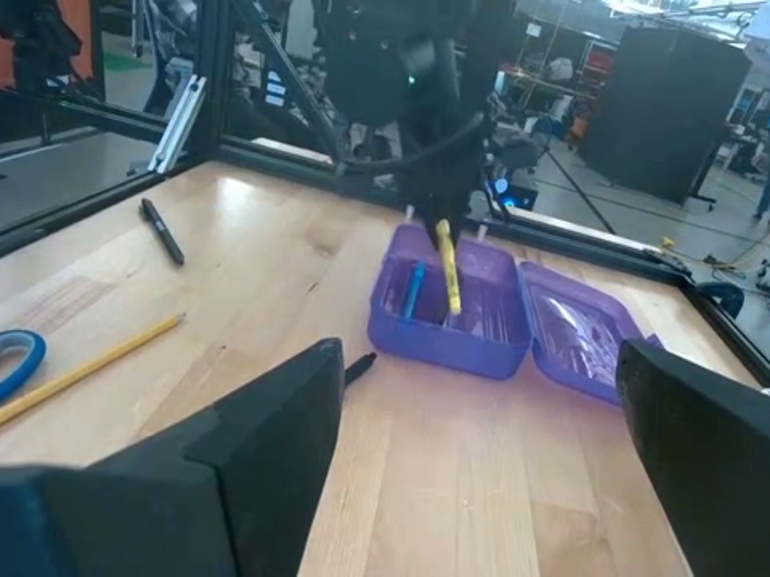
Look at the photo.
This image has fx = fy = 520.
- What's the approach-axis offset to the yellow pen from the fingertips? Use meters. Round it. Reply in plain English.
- Roughly 0.38 m ahead of the tips.
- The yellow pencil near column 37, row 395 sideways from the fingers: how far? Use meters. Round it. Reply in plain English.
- 0.23 m left, approximately.
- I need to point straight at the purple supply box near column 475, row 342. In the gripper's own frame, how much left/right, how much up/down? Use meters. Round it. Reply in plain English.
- Shift 0.02 m right and 0.13 m down.
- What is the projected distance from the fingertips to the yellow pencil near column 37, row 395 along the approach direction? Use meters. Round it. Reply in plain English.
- The yellow pencil near column 37, row 395: 0.15 m.
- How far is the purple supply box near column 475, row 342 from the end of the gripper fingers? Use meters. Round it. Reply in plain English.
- The gap is 0.30 m.
